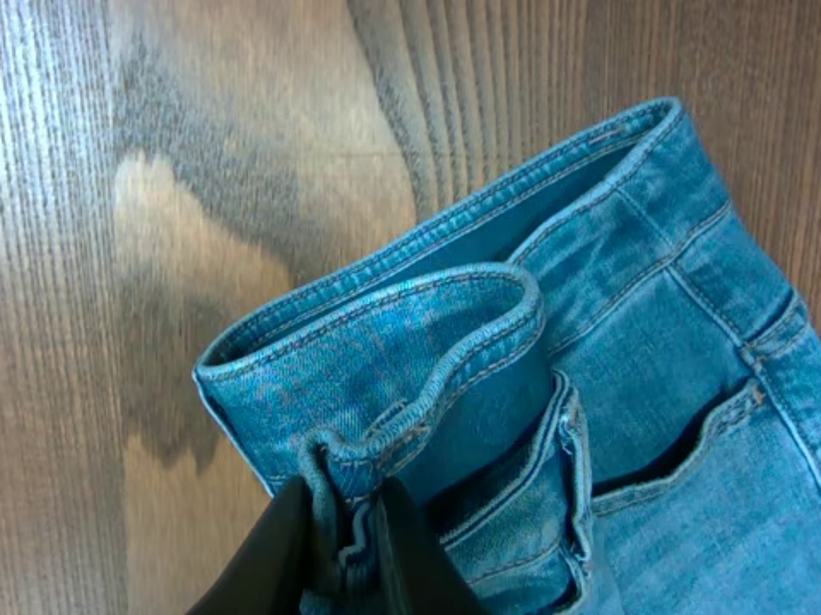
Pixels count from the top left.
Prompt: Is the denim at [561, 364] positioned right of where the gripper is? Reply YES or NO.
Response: YES

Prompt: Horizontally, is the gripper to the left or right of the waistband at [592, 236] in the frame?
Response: Left

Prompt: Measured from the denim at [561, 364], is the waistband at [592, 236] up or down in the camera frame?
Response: Up

